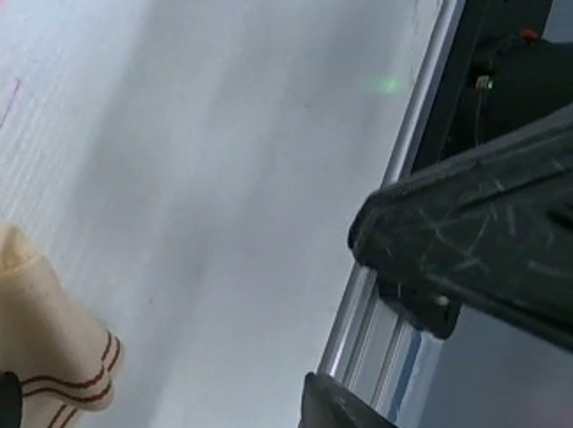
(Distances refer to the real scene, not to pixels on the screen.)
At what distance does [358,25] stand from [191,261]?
4.41 inches

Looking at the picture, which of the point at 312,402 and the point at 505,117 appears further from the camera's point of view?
the point at 505,117

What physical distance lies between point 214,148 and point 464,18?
16.8 centimetres

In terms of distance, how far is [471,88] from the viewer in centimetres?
30.4

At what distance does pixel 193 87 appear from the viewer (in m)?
0.186

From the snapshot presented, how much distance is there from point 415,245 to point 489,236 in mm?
13

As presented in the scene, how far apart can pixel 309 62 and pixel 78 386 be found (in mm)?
129

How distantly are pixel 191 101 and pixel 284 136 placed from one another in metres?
0.045

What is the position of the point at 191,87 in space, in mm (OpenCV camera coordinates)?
(-26, -34, 185)

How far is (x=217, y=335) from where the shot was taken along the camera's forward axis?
0.207m

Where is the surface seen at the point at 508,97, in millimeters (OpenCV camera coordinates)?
(89, -47, 298)

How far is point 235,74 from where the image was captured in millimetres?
200

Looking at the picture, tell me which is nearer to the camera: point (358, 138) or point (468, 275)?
point (468, 275)

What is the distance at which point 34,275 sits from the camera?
0.433 ft

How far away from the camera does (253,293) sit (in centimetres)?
22.0

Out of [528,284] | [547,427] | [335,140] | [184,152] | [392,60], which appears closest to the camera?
[528,284]

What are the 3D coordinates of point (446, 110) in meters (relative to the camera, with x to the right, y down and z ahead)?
(0.065, -0.043, 0.299)

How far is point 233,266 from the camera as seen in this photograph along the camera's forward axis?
0.686 ft

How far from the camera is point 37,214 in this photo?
14.9 centimetres

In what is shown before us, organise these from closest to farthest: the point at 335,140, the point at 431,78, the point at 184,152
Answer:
the point at 184,152, the point at 335,140, the point at 431,78

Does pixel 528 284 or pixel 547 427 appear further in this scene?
pixel 547 427

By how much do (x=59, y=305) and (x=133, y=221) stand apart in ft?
0.124

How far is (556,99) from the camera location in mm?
287
